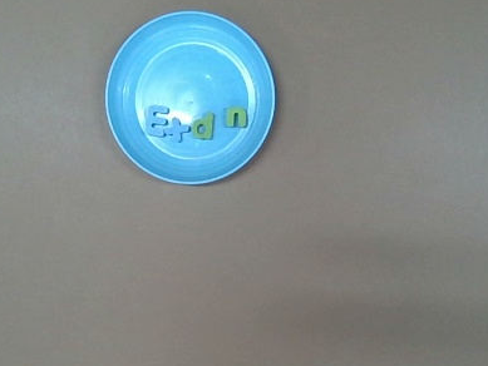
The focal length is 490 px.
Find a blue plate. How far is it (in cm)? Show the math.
Position in the image: (191, 94)
Opposite edges: (129, 37), (250, 157)
Size in the image = √((250 − 129)² + (157 − 37)²) = 170 px
Physical size ≈ 19.8 cm
Distance = focal length × physical size ÷ size in the image = 490 × 19.8 ÷ 170 = 57.1 cm
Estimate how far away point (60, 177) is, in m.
0.609
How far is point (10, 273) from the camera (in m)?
0.625
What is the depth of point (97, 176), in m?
0.607
